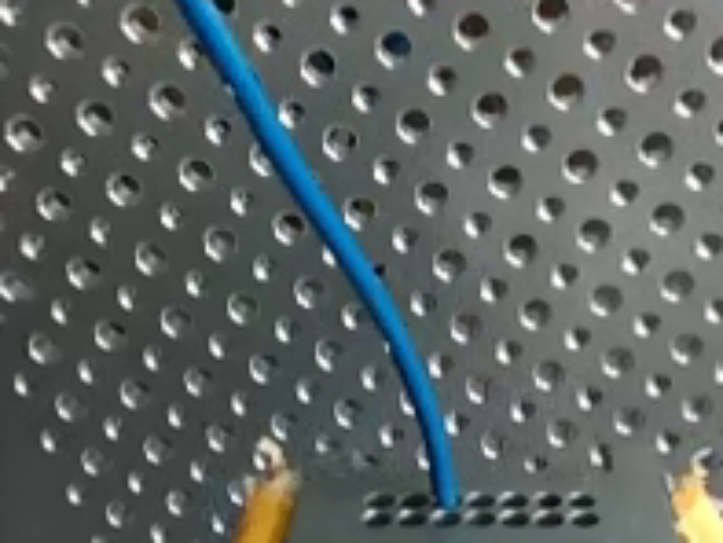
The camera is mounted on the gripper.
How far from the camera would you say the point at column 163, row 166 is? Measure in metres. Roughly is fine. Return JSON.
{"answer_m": 0.30}

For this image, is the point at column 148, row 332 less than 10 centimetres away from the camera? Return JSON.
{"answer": false}

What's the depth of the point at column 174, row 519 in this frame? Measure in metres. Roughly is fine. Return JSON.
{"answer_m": 0.35}

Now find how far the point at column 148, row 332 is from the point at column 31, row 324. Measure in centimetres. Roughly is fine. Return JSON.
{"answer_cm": 3}

